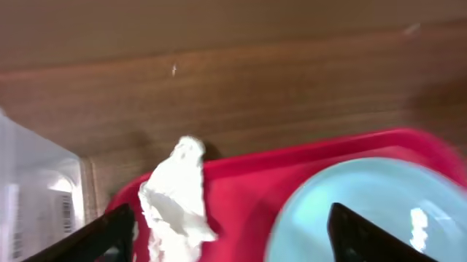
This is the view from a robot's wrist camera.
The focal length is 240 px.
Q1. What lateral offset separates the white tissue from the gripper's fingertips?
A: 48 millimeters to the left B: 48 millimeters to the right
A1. A

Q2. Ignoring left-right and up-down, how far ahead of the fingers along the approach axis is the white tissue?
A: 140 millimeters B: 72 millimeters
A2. B

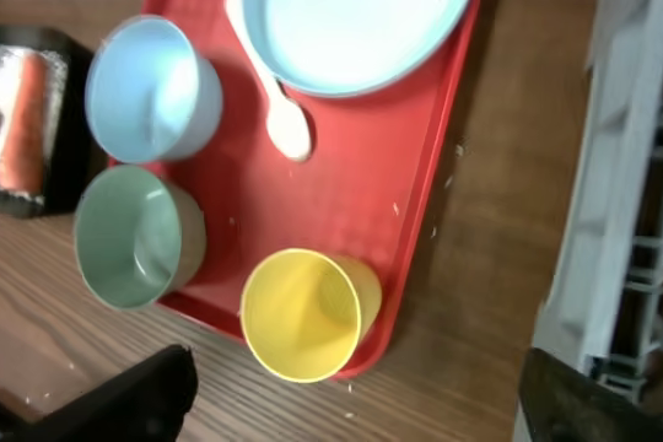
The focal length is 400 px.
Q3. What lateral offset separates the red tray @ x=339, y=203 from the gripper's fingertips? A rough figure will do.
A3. 12 millimeters to the left

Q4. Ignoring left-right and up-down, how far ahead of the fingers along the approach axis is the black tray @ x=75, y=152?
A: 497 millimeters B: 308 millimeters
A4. B

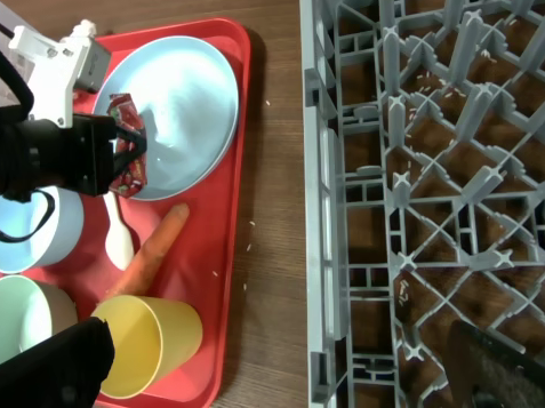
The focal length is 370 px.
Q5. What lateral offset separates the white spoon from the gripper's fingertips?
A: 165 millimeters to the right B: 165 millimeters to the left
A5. B

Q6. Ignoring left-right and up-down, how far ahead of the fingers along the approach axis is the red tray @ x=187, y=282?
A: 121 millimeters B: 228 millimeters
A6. B

